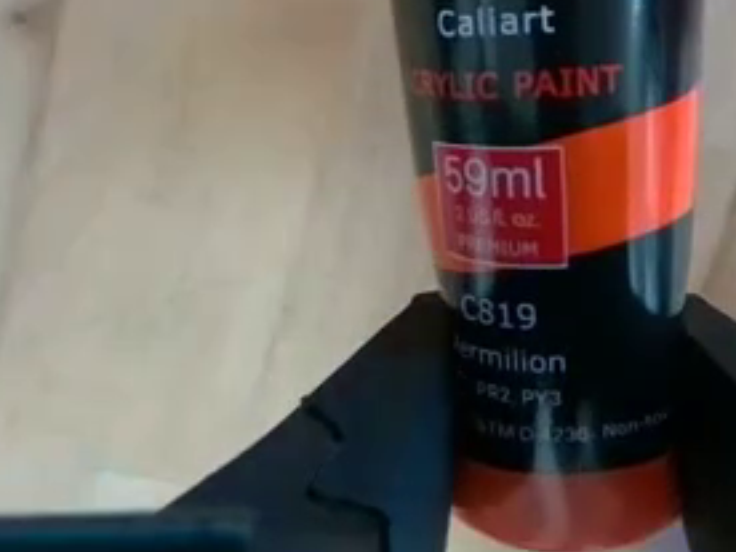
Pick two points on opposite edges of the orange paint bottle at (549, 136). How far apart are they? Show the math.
True size ≈ 2.9 cm
Edges: (412, 136), (697, 136)
Size in pixels = 697 - 412 = 285 px
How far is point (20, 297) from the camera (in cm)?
15.2
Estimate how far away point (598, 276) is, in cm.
8.5
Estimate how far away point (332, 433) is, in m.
0.07
